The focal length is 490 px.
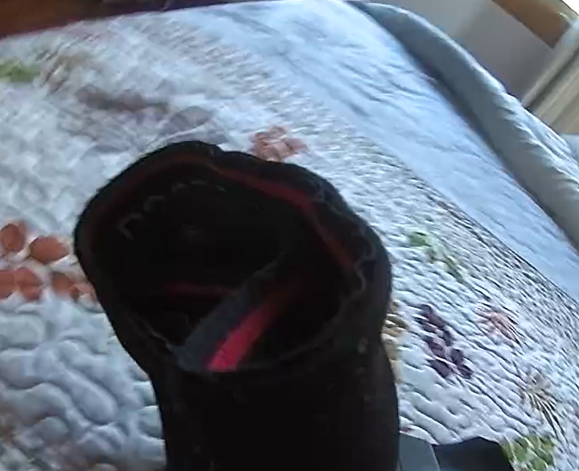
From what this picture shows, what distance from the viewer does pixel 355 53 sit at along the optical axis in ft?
3.466

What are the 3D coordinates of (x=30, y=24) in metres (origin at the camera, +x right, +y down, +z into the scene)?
(-0.921, -0.756, 1.419)

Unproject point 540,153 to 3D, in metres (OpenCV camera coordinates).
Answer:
(0.612, -0.213, 1.068)

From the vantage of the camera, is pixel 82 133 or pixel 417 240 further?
pixel 417 240

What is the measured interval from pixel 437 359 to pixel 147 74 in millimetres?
412

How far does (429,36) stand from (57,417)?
1.390m

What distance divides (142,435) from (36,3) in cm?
190.9

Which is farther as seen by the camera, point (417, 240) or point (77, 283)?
point (417, 240)

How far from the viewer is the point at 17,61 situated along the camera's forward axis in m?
0.390

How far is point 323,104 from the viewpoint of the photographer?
2.359ft

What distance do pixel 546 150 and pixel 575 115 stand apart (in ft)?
2.604

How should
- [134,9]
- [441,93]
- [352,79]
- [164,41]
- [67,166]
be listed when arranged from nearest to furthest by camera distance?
[67,166] < [164,41] < [352,79] < [441,93] < [134,9]

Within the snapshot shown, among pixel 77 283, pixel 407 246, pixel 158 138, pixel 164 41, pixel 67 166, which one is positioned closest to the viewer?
pixel 77 283

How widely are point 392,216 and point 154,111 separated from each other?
28.0 centimetres

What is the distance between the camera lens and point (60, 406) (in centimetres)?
20.3

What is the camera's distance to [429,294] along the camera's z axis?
1.507ft

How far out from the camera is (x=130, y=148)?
0.384m

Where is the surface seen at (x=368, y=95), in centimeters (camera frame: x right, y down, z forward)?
(14.9, -27.1, 89.9)

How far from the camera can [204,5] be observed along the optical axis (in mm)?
1967

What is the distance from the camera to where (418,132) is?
912 mm

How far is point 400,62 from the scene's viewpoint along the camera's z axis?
1.216 metres

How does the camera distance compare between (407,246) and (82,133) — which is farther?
(407,246)

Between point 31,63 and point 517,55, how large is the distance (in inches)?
75.39
